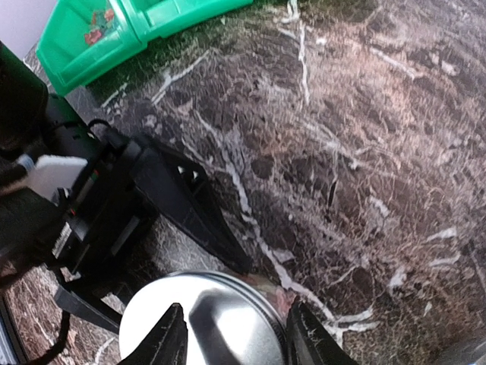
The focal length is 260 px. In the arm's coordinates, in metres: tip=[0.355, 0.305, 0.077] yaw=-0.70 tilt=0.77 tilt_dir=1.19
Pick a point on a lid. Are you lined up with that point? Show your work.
Lid: pixel (235, 326)
Where the gripper would land if lowered straight down: (236, 315)
Offset right in the image ≈ 0.000 m
Offset up in the image ≈ -0.005 m
Image right, in the arm's axes = (cos(yaw), sin(yaw)) = (cos(-0.70), sin(-0.70)) = (0.765, -0.644)
Image up, in the arm's axes = (-sin(yaw), cos(yaw)) = (0.644, 0.765)
Move = offset right * image right + offset up * image up = 0.000 * (0.765, -0.644) + (-0.005) * (0.644, 0.765) = (-0.003, -0.004) m
Goal = tip + move = (0.355, 0.305) + (-0.003, -0.004) = (0.352, 0.301) m
Length of the move = sqrt((-0.003)^2 + (-0.004)^2) = 0.005 m
Lined up (within 0.02 m)? 0.005 < 0.02, so yes
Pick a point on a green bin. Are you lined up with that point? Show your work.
Green bin: pixel (71, 62)
Where the gripper would land if lowered straight down: (236, 315)
Offset right in the image ≈ -0.190 m
Offset up in the image ≈ 0.209 m
Image right, in the arm's axes = (cos(yaw), sin(yaw)) = (cos(-0.70), sin(-0.70)) = (0.765, -0.644)
Image up, in the arm's axes = (-sin(yaw), cos(yaw)) = (0.644, 0.765)
Move = offset right * image right + offset up * image up = -0.190 * (0.765, -0.644) + 0.209 * (0.644, 0.765) = (-0.011, 0.282) m
Goal = tip + move = (0.355, 0.305) + (-0.011, 0.282) = (0.344, 0.587) m
Length of the move = sqrt((-0.011)^2 + 0.282^2) = 0.282 m
Lined up (within 0.02 m)? 0.282 >= 0.02, so no
